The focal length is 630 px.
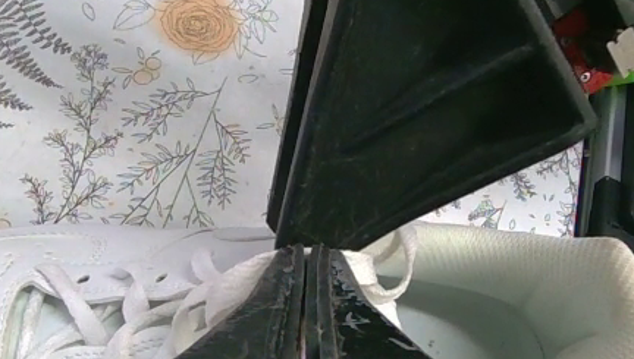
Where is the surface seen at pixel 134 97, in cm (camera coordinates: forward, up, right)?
(31.7, 4.1, -9.1)

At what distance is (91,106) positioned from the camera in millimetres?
309

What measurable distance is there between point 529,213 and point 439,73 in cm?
22.5

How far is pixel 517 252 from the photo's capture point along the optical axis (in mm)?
221

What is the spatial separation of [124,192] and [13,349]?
4.51 inches

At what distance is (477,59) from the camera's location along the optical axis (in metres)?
0.139

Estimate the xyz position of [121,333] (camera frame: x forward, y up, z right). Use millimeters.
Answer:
(189, -46, -59)

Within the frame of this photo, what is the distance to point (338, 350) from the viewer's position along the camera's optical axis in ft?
0.274

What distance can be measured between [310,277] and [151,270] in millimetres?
99

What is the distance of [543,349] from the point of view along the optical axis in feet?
0.755

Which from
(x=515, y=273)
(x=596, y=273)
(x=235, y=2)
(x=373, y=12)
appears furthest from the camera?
(x=235, y=2)

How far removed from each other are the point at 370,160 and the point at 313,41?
0.129 ft

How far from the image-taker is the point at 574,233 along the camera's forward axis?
0.350 metres

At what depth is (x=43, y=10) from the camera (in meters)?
0.328

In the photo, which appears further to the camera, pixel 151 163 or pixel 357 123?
pixel 151 163

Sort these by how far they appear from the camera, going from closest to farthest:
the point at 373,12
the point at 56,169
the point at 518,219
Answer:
the point at 373,12 → the point at 56,169 → the point at 518,219

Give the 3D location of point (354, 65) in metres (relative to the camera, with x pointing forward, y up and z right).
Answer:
(0.141, 0.025, 0.008)

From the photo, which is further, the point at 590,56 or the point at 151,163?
the point at 151,163

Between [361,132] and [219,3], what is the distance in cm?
24.1

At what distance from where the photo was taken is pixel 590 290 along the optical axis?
203 mm

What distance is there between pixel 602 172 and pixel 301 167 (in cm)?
28.1

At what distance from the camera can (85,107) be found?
30.8 cm

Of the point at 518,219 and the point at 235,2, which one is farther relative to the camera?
the point at 235,2
